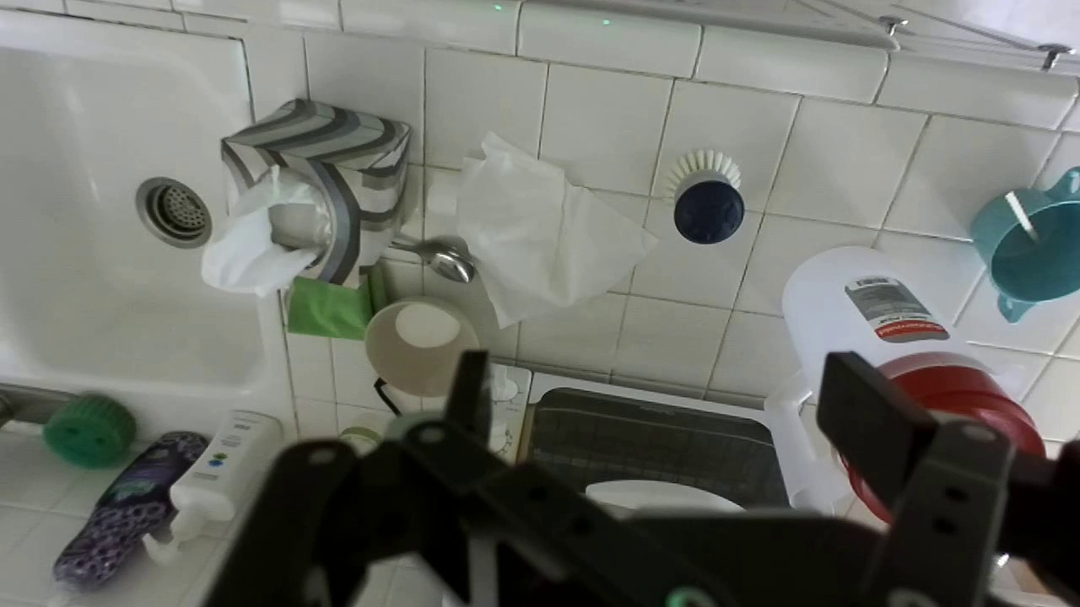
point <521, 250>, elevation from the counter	20 millimetres
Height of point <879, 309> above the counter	125 millimetres
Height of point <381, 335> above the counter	49 millimetres
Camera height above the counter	584 millimetres
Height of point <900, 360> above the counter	192 millimetres
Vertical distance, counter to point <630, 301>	0 millimetres
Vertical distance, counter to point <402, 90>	0 millimetres
